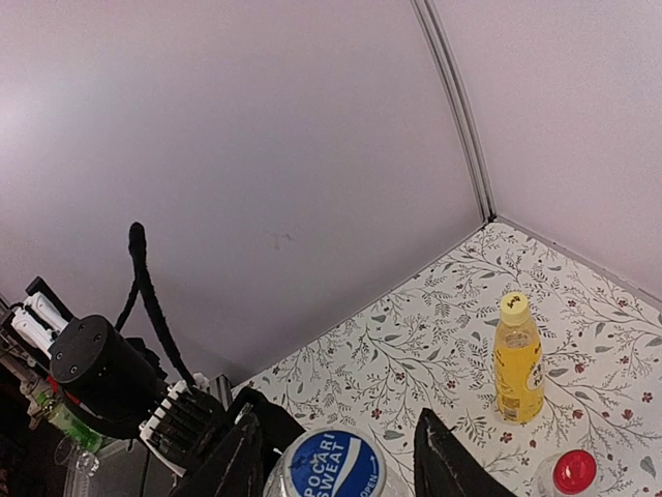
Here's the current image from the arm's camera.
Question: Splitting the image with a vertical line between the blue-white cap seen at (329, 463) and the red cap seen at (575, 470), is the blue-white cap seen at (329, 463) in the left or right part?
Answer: left

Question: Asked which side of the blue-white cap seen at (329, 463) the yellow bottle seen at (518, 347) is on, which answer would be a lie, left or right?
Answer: left

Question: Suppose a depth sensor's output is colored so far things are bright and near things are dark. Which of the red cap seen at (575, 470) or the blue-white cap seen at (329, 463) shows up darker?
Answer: the blue-white cap

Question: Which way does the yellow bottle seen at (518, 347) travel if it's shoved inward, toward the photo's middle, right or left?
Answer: left

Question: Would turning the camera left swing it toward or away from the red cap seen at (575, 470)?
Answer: away from

